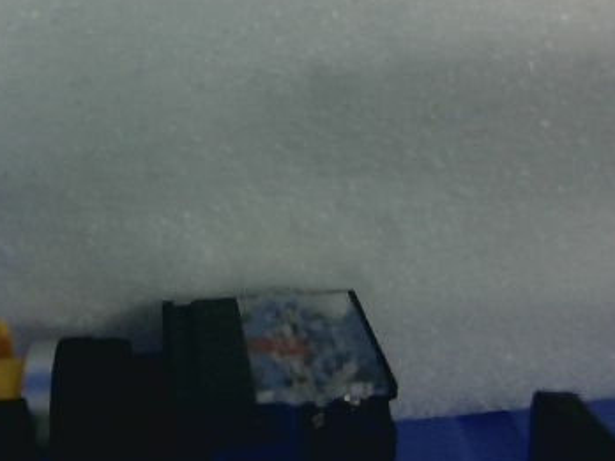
Question: In the eye-in-hand camera, how far vertically is the yellow-capped button near x=205, y=410 from the gripper's approach line? [millimetres]
Answer: up: 11 mm

Question: Which side would I find the yellow-capped button near x=205, y=410 on relative to my fingers, left or right?
Answer: left

